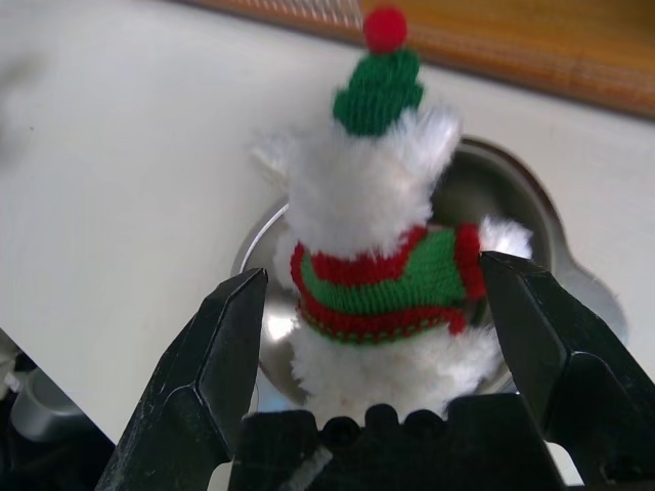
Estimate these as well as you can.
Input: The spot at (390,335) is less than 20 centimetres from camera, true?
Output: Yes
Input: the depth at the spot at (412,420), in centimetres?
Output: ~6.2 centimetres
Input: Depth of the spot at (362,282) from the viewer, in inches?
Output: ~5.6 inches
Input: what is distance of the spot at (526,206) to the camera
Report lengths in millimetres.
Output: ~153 millimetres
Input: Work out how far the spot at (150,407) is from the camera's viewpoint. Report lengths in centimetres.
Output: ~6.2 centimetres
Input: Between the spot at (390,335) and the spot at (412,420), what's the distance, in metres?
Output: ~0.083 metres
